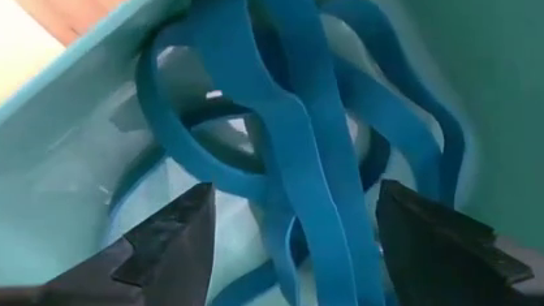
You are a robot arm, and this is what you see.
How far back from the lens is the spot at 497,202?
I'd estimate 7.3 inches.
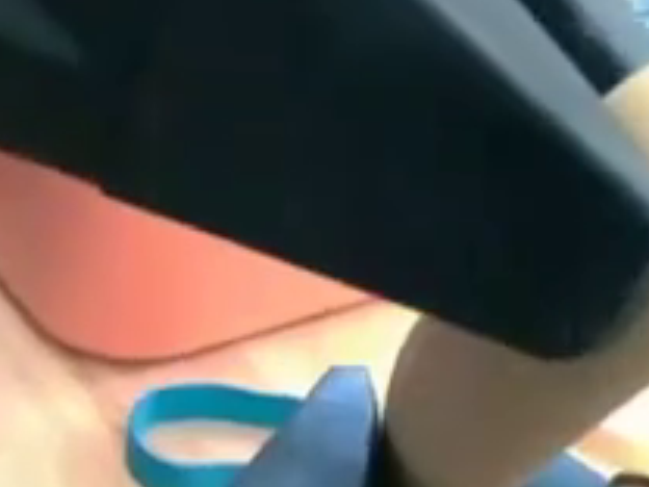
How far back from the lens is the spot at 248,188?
I'd estimate 2.7 inches.
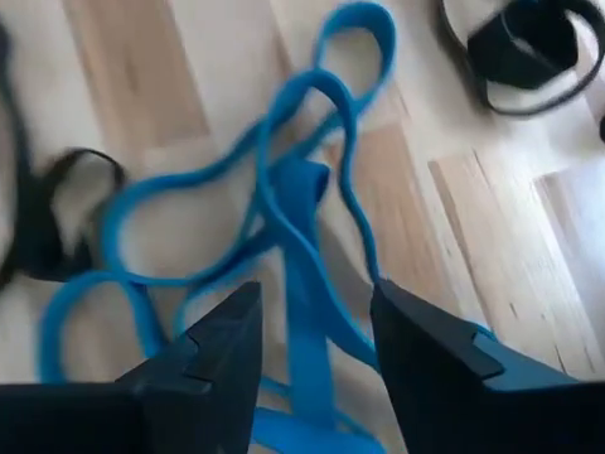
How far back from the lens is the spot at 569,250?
I'd estimate 7.5 inches.
